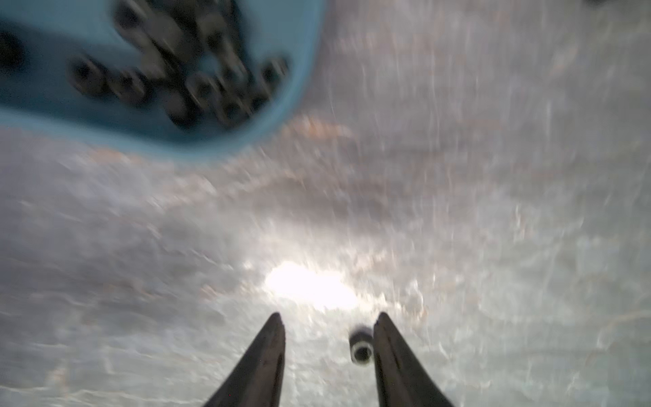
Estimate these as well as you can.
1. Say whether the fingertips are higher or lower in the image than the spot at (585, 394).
higher
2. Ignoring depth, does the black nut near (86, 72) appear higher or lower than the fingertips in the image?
higher
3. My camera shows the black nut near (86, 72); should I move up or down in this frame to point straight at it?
up
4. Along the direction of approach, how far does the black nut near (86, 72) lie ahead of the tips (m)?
0.091
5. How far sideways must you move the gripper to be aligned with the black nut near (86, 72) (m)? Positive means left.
0.146
